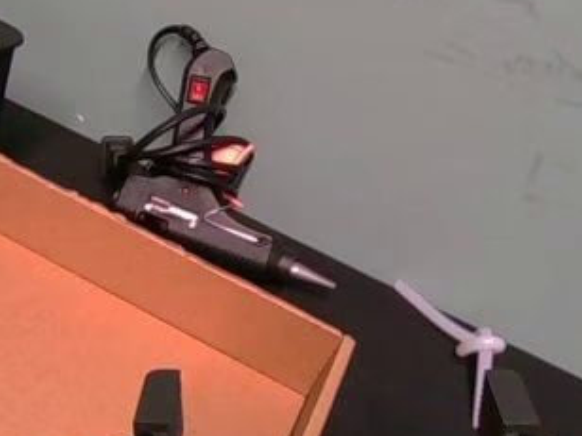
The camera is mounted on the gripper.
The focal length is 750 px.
the spot at pixel (537, 346) or the spot at pixel (148, 425) nearer to camera
The spot at pixel (148, 425).
Determine whether the spot at pixel (530, 352) is positioned at a distance of less than 300 millimeters from the camera.
Nope.
please estimate depth for the spot at pixel (223, 174)
(Unit: mm) No need to be exact.
394 millimeters.
